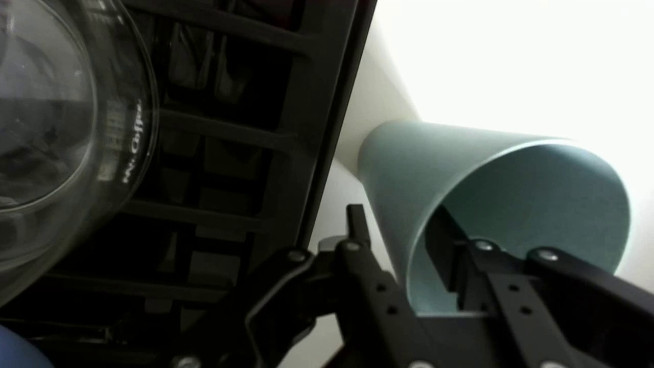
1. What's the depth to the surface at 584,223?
16.6 cm
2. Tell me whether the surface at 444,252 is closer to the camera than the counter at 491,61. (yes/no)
yes
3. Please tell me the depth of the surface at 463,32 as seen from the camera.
25.1 cm
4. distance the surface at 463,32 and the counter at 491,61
2.9 cm
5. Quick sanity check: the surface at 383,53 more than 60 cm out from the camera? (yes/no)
no
